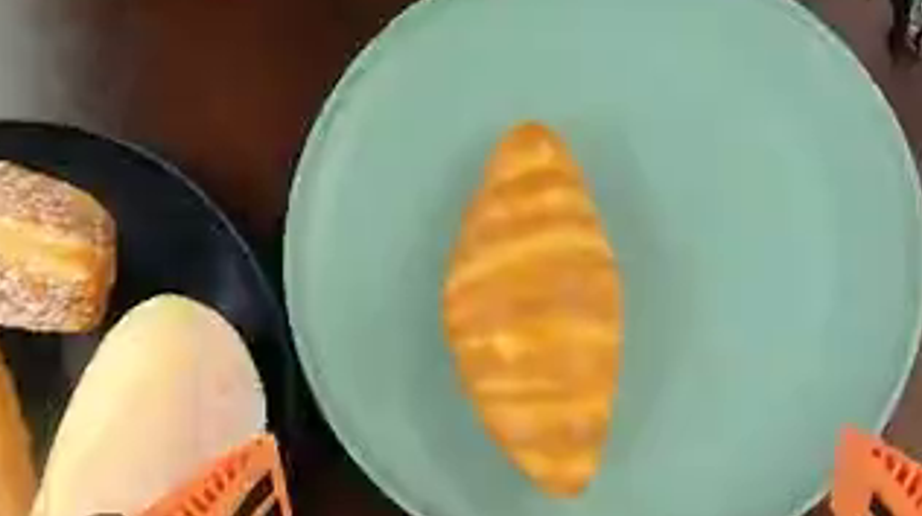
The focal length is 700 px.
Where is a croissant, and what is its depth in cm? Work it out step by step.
Pixel: (538, 310)
Edges: (532, 123), (532, 482)
Span in pixels = 482 − 123 = 359 px
Real span ≈ 13.8 cm
Depth = focal length × real span ÷ span in pixels = 700 × 13.8 ÷ 359 = 26.9 cm
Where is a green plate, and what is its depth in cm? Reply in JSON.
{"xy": [780, 185], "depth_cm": 29.2}
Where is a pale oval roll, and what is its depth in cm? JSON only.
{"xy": [144, 409], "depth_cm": 24.1}
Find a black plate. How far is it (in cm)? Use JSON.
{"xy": [229, 260], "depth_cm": 29.5}
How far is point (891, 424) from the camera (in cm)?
28.7
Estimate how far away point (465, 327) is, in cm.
25.8
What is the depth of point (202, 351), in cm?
25.5
